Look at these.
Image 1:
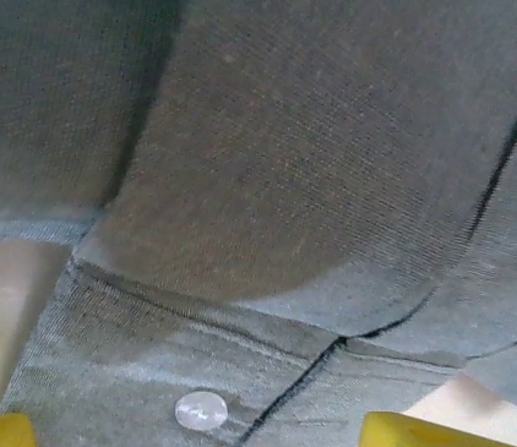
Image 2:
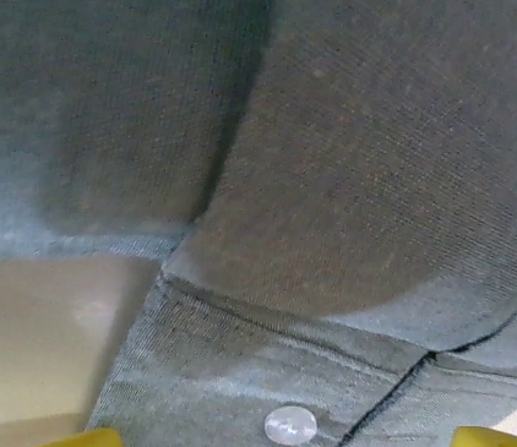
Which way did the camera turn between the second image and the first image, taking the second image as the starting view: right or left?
Right
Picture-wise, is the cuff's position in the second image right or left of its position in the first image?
Right
